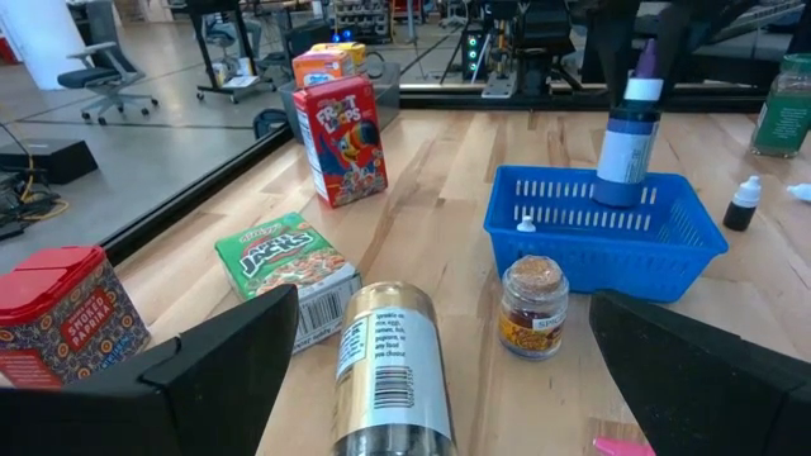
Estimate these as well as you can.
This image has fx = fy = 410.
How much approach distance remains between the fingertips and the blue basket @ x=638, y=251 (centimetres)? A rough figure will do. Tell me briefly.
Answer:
19 centimetres ahead.
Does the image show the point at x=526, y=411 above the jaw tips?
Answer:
No.
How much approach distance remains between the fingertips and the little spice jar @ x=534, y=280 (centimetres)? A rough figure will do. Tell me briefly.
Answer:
15 centimetres ahead.
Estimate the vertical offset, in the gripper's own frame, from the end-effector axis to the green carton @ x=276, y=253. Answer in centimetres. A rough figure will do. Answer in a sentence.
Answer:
You'd move 9 centimetres down.
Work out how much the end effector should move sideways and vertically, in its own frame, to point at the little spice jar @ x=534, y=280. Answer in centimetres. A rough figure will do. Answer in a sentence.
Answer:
You'd move 7 centimetres right and 7 centimetres down.
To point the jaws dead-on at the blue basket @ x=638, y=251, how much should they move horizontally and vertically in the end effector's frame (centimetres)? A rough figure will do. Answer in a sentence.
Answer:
Shift 16 centimetres right and 7 centimetres down.
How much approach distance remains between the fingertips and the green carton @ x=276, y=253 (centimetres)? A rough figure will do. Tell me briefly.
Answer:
23 centimetres ahead.
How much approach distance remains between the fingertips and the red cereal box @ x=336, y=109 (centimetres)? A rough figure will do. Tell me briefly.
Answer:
39 centimetres ahead.
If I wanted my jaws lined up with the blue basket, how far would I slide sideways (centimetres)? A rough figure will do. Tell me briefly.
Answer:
About 16 centimetres right.
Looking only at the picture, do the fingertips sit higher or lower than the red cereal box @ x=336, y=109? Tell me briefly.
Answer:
In the picture, the fingertips appear lower than the red cereal box @ x=336, y=109.
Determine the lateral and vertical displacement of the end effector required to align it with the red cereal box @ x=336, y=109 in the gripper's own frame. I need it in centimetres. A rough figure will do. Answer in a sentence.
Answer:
Slide 9 centimetres left and 3 centimetres up.
